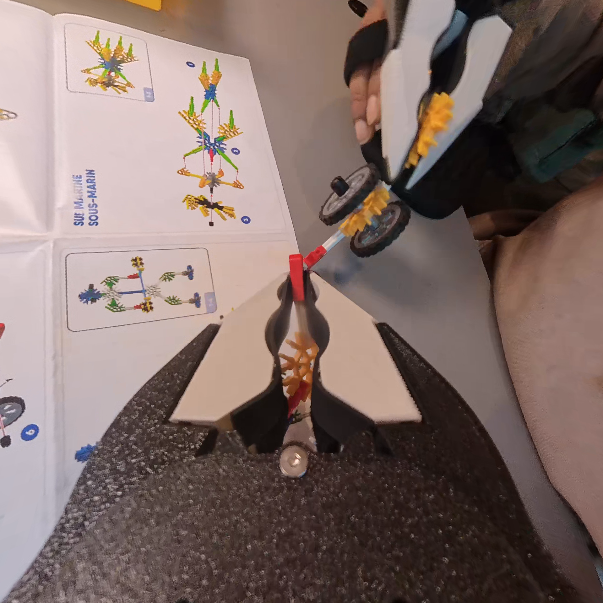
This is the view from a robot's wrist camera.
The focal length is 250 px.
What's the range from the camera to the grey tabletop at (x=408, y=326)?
About 20.5 centimetres from the camera.
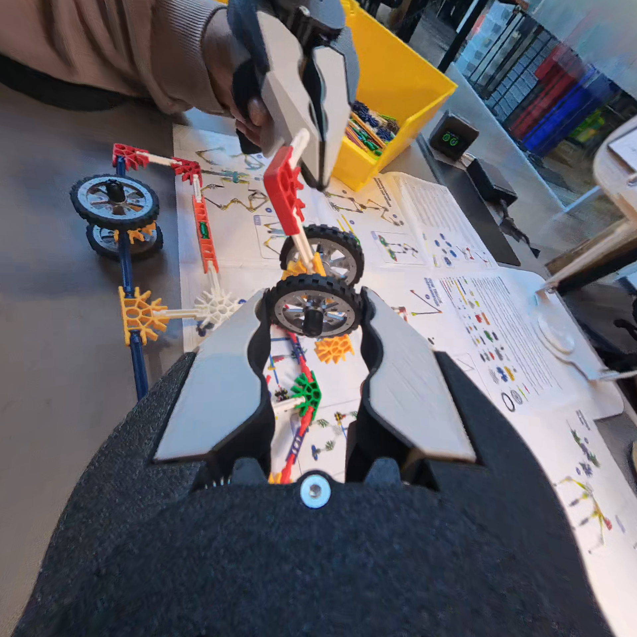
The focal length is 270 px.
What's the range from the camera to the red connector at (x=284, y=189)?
About 11.0 centimetres from the camera.
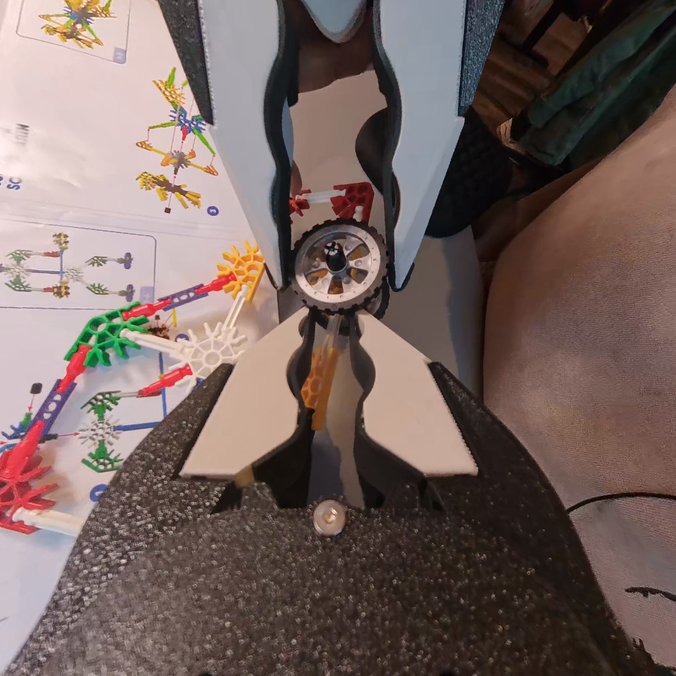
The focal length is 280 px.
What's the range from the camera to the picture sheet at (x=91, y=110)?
About 16.9 centimetres from the camera.
